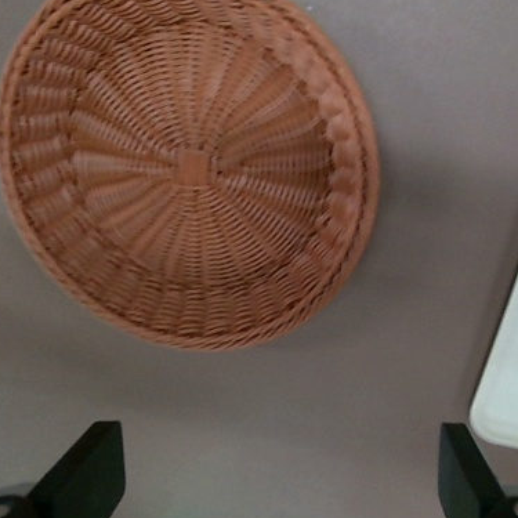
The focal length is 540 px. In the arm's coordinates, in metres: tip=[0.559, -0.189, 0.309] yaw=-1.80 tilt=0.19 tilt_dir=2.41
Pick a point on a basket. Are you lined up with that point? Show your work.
Basket: at (188, 147)
Spot straight below the gripper: (338, 213)
Offset right in the picture ≈ -0.121 m
Offset up in the picture ≈ 0.049 m
Picture right, in the arm's axes = (cos(yaw), sin(yaw)) = (cos(-1.80), sin(-1.80)) = (-0.227, -0.974)
Picture up, in the arm's axes = (-sin(yaw), cos(yaw)) = (0.974, -0.227)
Move = offset right × picture right + offset up × picture up = -0.121 × (-0.227, -0.974) + 0.049 × (0.974, -0.227) = (0.075, 0.107) m
Target = tip + move = (0.559, -0.189) + (0.075, 0.107) = (0.634, -0.082) m
Distance to move = √(0.075² + 0.107²) = 0.131 m
Lined up (within 0.02 m)? 0.131 ≥ 0.02, so no
